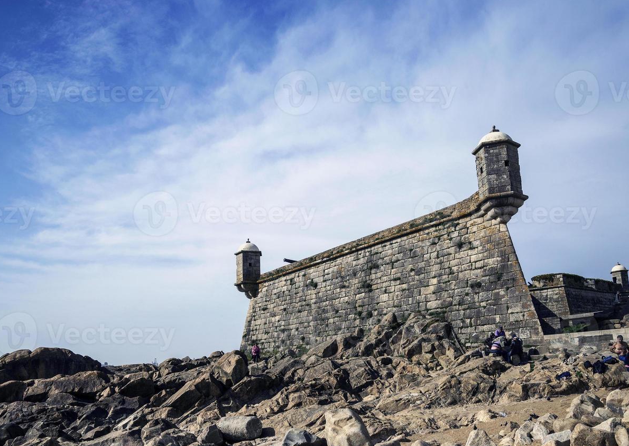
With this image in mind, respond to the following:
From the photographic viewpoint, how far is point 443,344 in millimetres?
14621

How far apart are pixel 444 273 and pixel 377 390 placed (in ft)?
18.2

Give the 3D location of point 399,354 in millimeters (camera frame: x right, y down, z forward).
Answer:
(2528, 3922, 15321)

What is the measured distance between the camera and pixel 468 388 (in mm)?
10920

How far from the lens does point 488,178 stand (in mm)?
15435

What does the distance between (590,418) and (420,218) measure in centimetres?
1227

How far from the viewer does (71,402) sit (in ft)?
54.0

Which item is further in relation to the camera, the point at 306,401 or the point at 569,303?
the point at 569,303

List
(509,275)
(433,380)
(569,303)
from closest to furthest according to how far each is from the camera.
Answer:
(433,380), (509,275), (569,303)

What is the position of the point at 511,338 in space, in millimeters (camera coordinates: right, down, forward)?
(5262, 3109, 13783)

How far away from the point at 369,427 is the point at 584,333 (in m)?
6.93

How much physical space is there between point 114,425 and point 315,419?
272 inches

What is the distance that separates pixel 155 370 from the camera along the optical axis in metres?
22.3

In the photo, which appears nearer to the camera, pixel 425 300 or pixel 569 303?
pixel 425 300

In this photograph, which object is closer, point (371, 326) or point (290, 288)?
point (371, 326)

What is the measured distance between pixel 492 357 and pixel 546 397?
7.98 ft

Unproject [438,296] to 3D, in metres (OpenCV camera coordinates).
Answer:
(4.10, 2.43, 17.04)

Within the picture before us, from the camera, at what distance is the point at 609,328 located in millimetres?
15906

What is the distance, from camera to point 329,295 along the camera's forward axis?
22135 mm

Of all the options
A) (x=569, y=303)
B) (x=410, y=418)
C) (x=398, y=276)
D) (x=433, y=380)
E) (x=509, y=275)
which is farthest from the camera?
(x=569, y=303)

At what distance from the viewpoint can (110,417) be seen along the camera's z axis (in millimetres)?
14865

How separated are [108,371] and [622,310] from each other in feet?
72.8

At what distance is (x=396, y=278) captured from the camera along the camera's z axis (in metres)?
19.0
